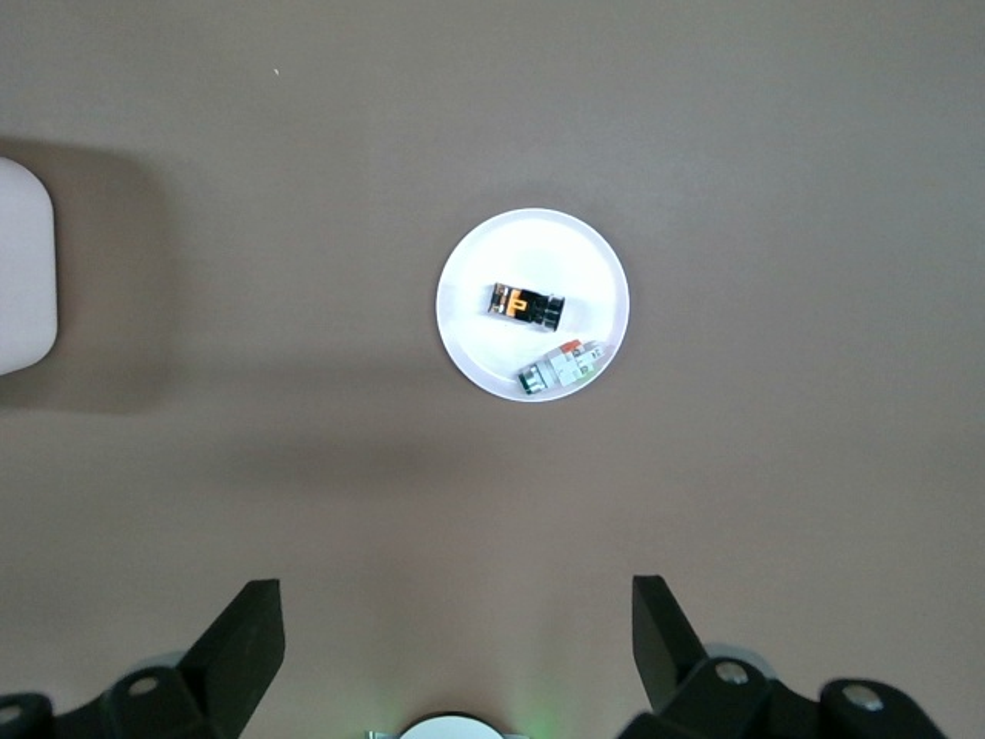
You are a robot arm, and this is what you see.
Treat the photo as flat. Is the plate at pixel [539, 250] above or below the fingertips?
Above
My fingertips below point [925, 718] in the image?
No
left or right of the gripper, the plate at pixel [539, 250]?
Right
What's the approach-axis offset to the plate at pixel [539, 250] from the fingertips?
42.4 centimeters
